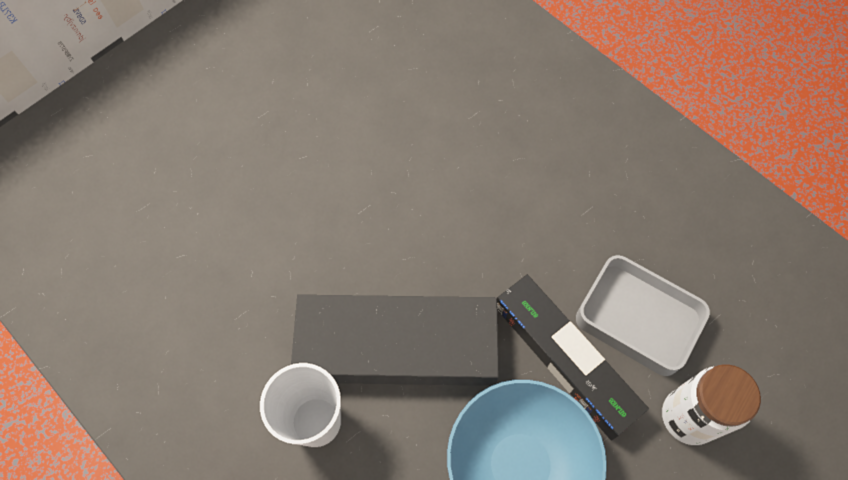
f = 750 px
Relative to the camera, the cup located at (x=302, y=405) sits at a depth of eight hundred thirty millimetres.
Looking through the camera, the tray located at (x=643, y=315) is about eight hundred sixty-eight millimetres away.
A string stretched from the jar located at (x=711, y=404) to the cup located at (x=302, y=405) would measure four hundred twenty-five millimetres.
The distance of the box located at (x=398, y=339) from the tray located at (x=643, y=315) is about two hundred eighty-seven millimetres.
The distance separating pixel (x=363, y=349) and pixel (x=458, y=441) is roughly one hundred forty millimetres.
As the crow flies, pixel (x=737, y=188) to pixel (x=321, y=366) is five hundred fifty-five millimetres.
